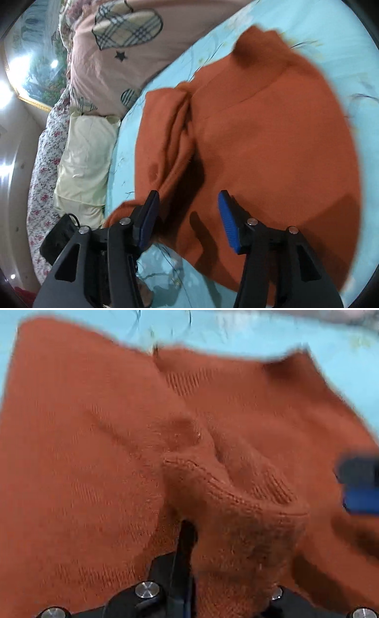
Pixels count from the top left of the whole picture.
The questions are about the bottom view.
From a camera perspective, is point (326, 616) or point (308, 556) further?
point (308, 556)

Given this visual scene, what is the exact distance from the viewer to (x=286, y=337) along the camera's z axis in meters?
0.392

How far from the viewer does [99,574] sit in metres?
0.135

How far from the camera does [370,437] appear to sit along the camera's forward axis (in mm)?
251

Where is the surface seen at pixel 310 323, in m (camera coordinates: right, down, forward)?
(0.196, -0.229, 0.437)

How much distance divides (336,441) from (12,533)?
0.821ft

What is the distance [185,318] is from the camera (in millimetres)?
368

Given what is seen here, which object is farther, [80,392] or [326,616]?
[80,392]

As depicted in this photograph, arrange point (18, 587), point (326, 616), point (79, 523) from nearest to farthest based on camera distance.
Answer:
1. point (326, 616)
2. point (18, 587)
3. point (79, 523)

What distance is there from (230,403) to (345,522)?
0.430ft

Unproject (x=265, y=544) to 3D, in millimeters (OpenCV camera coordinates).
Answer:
(18, 20, 72)

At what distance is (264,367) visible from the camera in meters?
0.269

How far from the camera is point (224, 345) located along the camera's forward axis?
359 mm

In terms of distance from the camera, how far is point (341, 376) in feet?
1.163

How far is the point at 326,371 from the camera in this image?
35.2 cm

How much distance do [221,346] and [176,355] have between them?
0.342 ft
